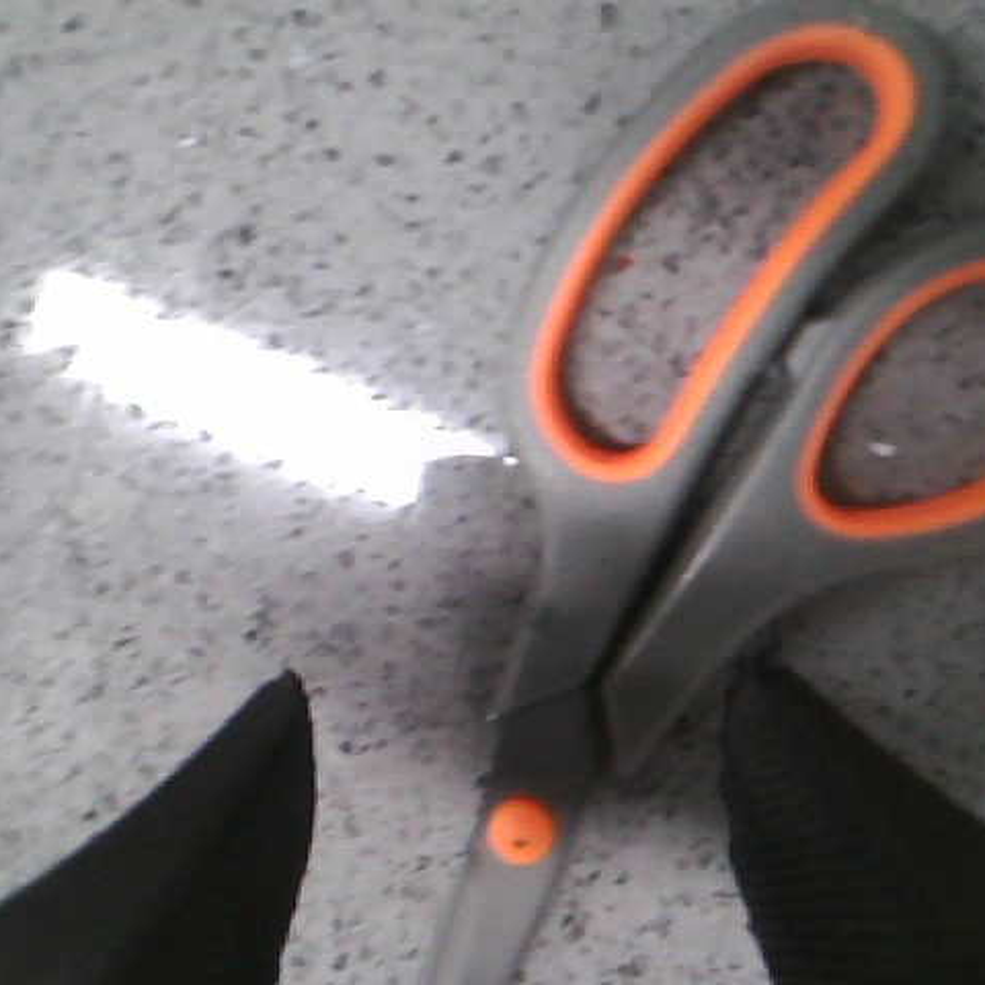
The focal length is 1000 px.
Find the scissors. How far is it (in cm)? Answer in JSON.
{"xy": [684, 450], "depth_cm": 13.6}
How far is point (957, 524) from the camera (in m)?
0.14
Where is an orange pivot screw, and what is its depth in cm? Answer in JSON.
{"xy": [520, 830], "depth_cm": 14.6}
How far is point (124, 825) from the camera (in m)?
0.08
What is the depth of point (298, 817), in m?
0.10
